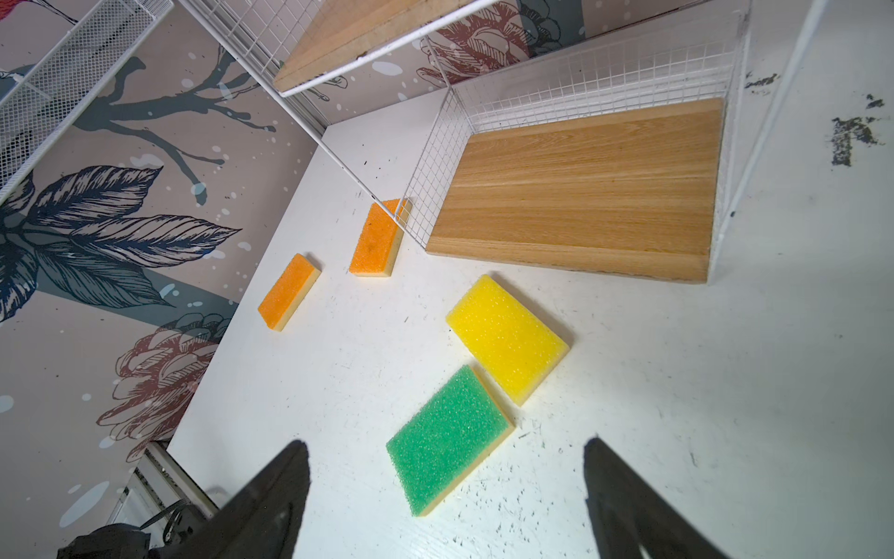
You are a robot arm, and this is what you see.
Is the width of the green sponge seen at 461,426 under 0.1 meters?
A) No
B) Yes
B) Yes
Assess: is the yellow sponge seen at 517,348 too wide for a finger spread of 0.16 meters?
A) Yes
B) No
B) No
